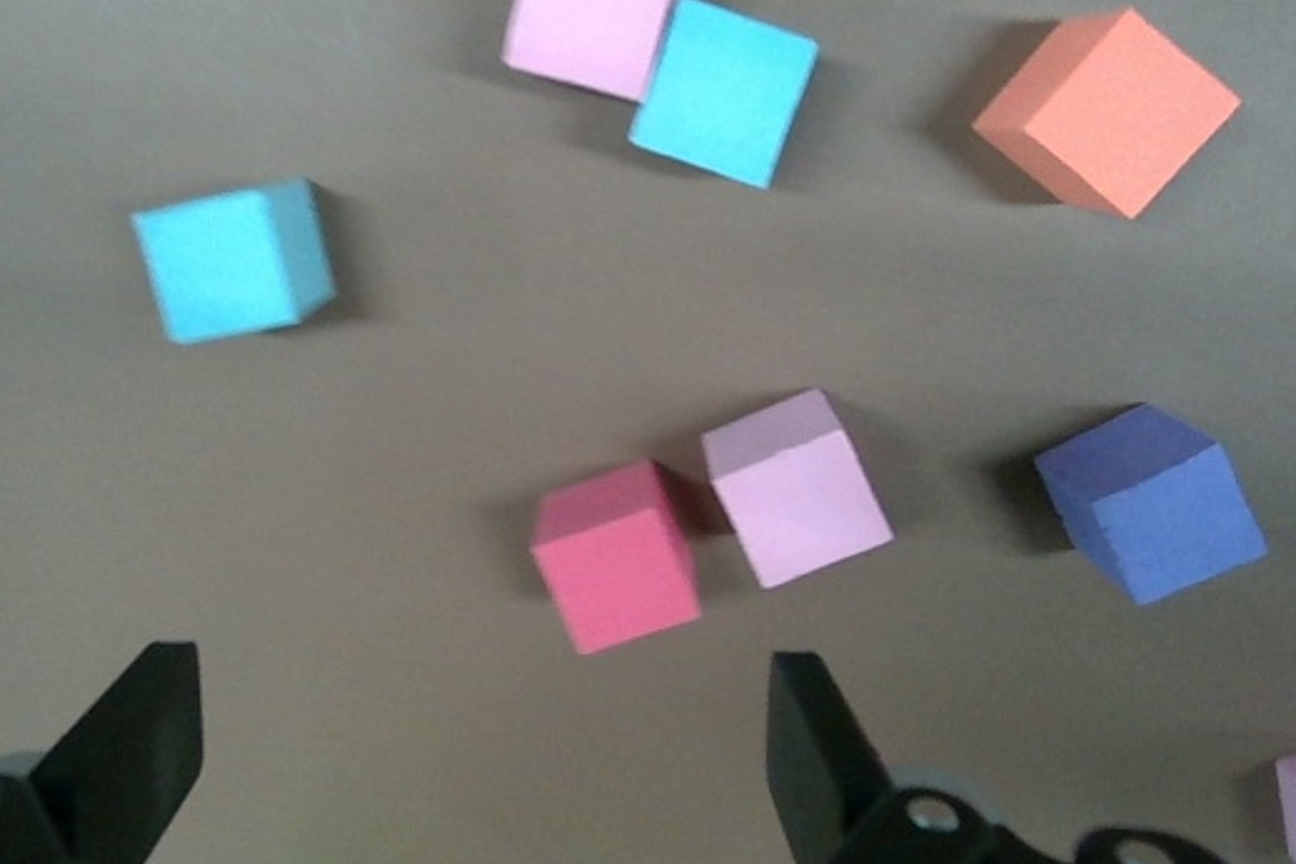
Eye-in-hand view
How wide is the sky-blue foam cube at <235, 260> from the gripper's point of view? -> 0.081 metres.
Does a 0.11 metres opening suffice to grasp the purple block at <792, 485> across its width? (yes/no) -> Yes.
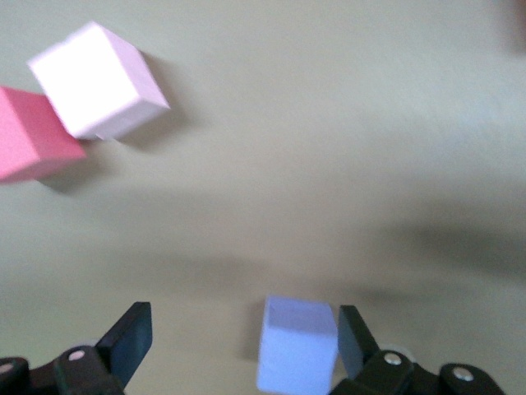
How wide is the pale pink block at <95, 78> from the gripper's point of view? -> 0.083 metres.
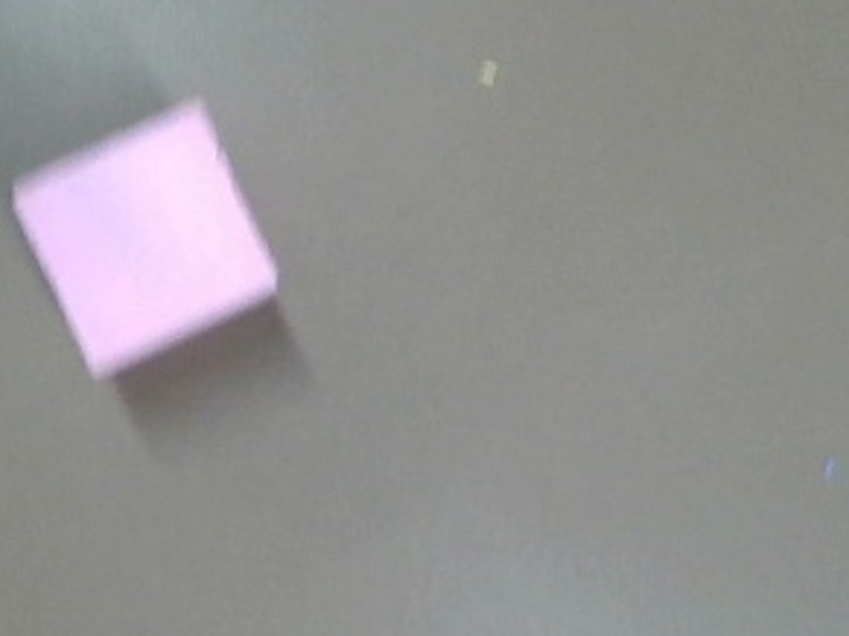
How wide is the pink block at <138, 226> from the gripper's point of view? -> 0.061 metres.
